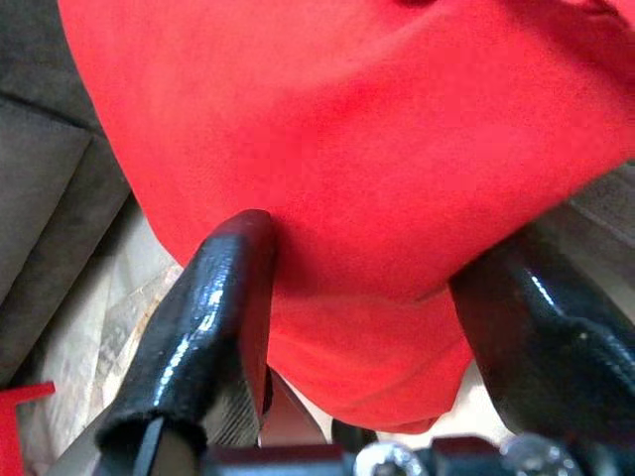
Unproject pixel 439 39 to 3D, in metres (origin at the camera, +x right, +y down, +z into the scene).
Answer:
(0.021, -0.033, 0.069)

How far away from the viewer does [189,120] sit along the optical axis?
0.121 metres

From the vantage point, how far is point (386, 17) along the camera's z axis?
0.077 meters

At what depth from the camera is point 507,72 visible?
6.5 cm

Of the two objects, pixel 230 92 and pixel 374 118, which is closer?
pixel 374 118

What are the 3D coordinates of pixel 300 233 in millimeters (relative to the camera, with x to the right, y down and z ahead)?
(-4, 0, 92)

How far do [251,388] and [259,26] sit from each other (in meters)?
0.086

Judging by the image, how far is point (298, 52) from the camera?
9.2cm

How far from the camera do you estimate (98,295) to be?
3.259ft

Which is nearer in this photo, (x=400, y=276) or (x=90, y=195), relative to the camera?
(x=400, y=276)

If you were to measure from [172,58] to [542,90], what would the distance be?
10.7cm

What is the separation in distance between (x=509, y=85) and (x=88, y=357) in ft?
3.686

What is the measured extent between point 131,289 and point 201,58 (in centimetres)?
92.5

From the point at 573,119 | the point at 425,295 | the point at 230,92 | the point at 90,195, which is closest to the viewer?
the point at 573,119

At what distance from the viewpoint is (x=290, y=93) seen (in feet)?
0.299

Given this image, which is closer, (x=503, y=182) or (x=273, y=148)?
(x=503, y=182)

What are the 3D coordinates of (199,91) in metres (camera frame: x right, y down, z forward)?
(-0.033, -0.040, 0.114)

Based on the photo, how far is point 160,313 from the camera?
0.061 meters

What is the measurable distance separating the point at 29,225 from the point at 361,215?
0.934 m

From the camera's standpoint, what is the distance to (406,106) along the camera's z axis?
0.077m

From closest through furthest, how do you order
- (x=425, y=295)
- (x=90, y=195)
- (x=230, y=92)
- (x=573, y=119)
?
(x=573, y=119) → (x=425, y=295) → (x=230, y=92) → (x=90, y=195)

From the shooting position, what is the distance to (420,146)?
0.247 ft
